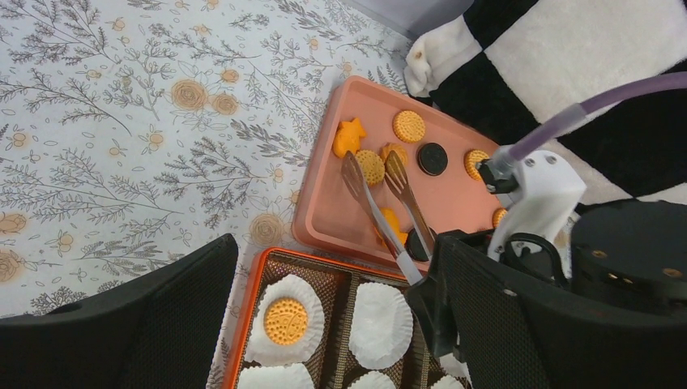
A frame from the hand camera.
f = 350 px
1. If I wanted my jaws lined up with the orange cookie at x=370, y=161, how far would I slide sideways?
3.5 centimetres right
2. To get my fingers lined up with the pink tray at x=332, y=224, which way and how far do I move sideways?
1.3 centimetres left
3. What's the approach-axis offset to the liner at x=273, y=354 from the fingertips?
2.7 centimetres
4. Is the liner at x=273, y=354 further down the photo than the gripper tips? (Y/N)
Y
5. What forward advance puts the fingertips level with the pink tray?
16.5 centimetres
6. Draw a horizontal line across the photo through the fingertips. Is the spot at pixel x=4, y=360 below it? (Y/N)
Y
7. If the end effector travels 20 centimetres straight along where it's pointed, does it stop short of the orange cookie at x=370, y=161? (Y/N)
Y
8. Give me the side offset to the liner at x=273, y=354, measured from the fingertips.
7.3 centimetres left
